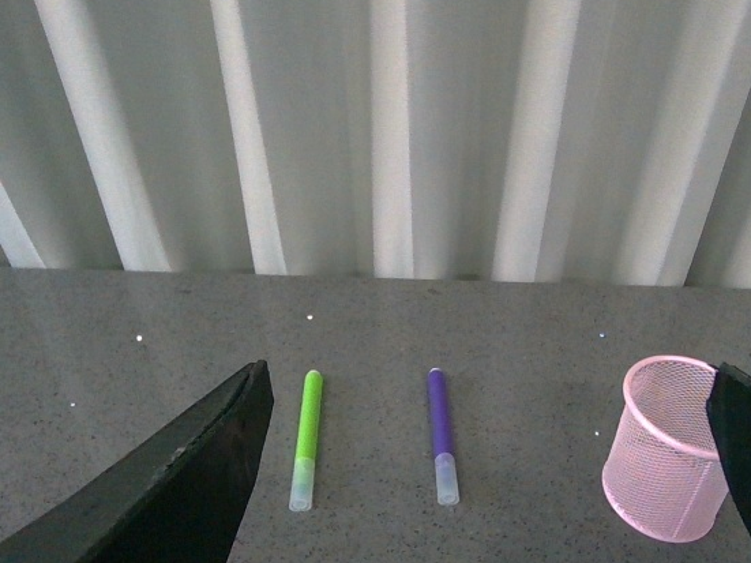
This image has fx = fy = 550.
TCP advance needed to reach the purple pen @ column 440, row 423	248 millimetres.
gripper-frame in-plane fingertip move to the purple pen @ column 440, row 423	5 millimetres to the left; 264 millimetres down.
